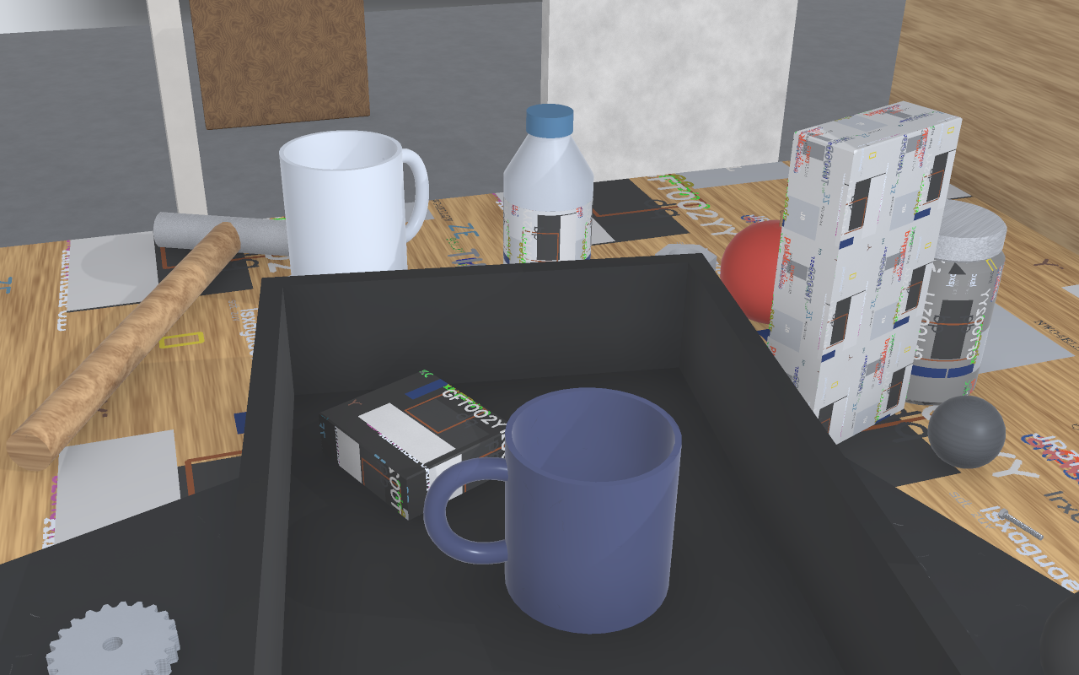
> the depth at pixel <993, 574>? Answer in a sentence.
The depth is 21.3 in.
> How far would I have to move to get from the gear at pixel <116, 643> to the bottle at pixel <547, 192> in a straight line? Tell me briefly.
Approximately 14.4 in.
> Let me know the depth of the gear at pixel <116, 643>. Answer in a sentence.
It's about 19.0 in away.
